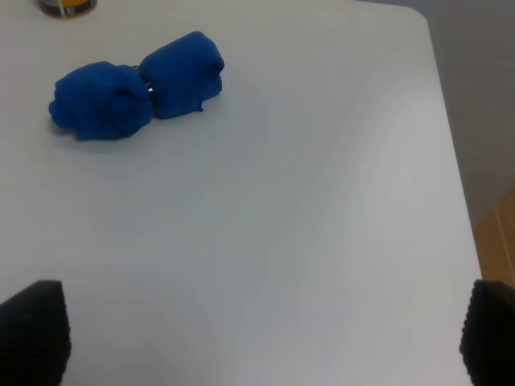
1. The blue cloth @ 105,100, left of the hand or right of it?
Left!
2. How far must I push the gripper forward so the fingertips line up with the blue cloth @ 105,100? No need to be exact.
Roughly 33 cm ahead of the tips.
